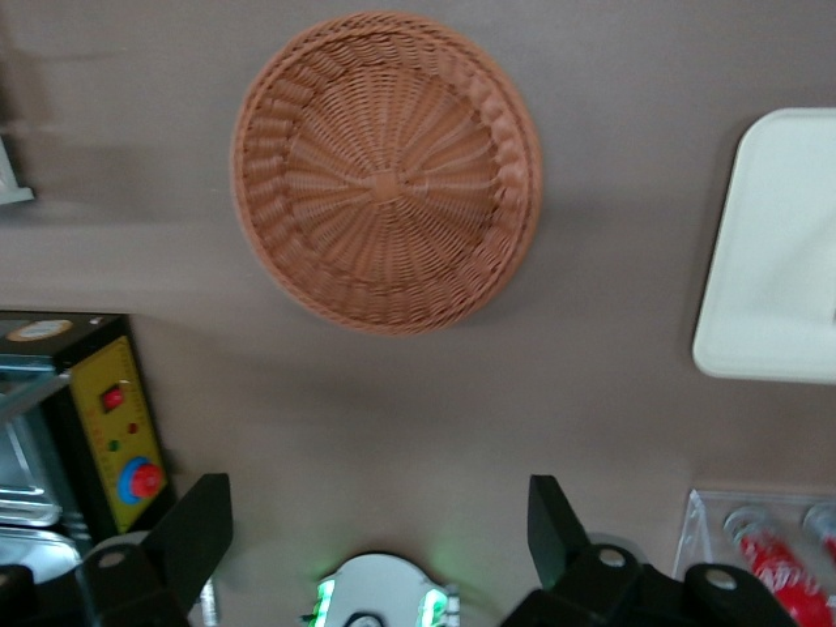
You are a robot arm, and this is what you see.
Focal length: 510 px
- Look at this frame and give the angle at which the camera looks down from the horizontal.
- approximately 66 degrees
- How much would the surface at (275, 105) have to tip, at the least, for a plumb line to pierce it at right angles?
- approximately 48 degrees
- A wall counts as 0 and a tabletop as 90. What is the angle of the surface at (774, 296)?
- approximately 90 degrees
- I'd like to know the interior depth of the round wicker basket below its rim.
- approximately 43 mm
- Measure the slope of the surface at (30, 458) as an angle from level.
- approximately 20 degrees
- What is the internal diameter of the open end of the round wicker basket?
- approximately 278 mm
